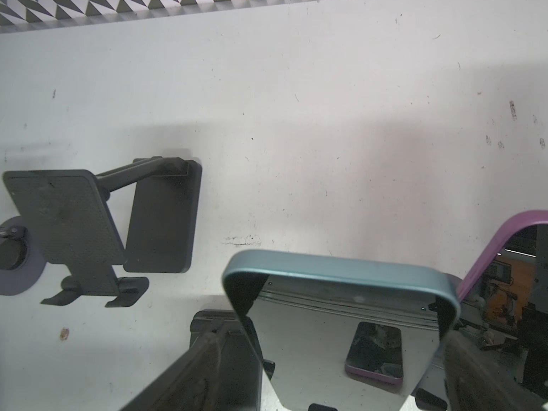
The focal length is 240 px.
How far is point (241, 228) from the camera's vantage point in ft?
0.877

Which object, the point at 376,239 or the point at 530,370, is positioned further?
the point at 376,239

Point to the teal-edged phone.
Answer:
(332,314)

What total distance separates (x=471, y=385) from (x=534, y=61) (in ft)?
1.096

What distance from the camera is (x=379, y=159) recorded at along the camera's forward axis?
238 mm

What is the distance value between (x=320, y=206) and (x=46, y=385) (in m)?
0.325

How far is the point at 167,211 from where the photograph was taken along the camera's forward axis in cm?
29.0

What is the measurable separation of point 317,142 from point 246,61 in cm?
14.6

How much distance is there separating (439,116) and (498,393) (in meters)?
0.255

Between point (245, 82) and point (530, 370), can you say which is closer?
point (530, 370)

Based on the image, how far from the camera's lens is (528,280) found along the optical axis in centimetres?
7.8

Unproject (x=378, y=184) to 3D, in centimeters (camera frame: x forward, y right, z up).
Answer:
(23.2, 11.0, 2.1)

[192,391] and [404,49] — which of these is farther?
[404,49]

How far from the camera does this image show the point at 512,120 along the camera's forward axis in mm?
204

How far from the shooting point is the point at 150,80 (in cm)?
36.2

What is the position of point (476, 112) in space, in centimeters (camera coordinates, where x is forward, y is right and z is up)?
(21.8, 21.4, 9.5)

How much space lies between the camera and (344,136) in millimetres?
257

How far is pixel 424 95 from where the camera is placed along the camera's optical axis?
24.0cm
